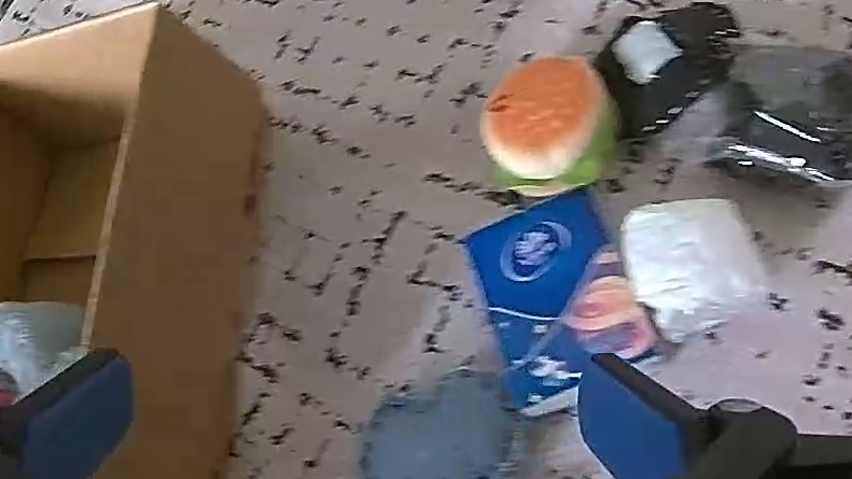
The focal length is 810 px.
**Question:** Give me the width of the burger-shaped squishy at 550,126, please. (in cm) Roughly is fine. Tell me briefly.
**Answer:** Width-wise, the burger-shaped squishy at 550,126 comes in at 5 centimeters.

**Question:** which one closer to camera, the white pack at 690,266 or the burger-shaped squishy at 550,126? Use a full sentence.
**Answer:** Weighing the white pack at 690,266 against the burger-shaped squishy at 550,126 for camera distance, the nearer is the white pack.

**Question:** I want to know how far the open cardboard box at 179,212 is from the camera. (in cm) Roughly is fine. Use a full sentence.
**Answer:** Along the camera's viewing axis, the open cardboard box at 179,212 is 31 centimeters out.

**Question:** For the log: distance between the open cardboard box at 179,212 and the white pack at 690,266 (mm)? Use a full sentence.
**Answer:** The distance separating the open cardboard box at 179,212 and the white pack at 690,266 is roughly 191 millimeters.

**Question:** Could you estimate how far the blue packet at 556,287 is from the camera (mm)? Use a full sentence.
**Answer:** From the lens, the blue packet at 556,287 is about 273 millimeters away.

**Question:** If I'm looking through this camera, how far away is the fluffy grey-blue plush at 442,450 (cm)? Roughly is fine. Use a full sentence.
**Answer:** The fluffy grey-blue plush at 442,450 lies at roughly 27 centimeters from the camera.

